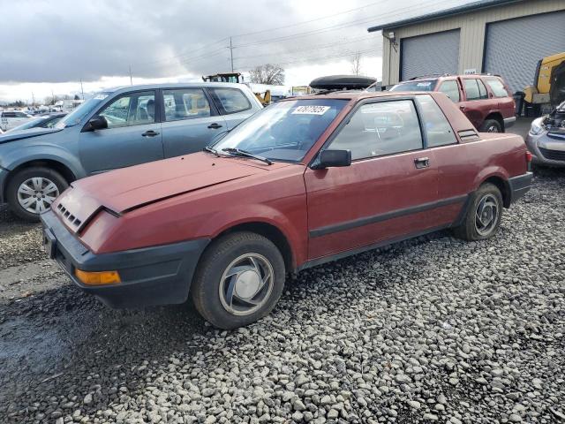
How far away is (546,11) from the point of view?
1694cm

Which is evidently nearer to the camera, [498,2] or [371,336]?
[371,336]

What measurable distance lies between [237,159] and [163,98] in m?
3.33

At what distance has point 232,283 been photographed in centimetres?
289

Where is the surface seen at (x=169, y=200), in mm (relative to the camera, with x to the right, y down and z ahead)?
(-708, -74, 2689)

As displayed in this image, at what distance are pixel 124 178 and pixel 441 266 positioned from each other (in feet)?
9.34

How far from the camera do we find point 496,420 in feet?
7.06

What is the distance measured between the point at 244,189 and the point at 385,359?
1.39 m

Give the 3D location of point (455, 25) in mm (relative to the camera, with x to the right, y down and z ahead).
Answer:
(8027, -8640, 19953)

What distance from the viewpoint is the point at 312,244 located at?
3.25 meters

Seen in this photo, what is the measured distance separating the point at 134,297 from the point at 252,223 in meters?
0.89

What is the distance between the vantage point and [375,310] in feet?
10.5

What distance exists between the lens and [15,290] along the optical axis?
3711 millimetres

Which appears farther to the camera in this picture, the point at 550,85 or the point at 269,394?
the point at 550,85

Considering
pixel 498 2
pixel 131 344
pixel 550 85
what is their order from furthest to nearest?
pixel 498 2, pixel 550 85, pixel 131 344

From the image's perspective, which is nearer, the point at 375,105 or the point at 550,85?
the point at 375,105

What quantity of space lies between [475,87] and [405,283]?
845 cm

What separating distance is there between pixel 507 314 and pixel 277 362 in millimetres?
1741

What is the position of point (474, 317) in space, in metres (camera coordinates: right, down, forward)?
(1.37, 0.75, 3.09)

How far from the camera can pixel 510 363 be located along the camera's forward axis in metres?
2.57

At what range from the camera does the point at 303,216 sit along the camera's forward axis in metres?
3.13

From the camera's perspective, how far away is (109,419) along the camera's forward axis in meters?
2.21

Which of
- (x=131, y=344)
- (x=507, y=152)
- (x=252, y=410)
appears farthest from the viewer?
(x=507, y=152)
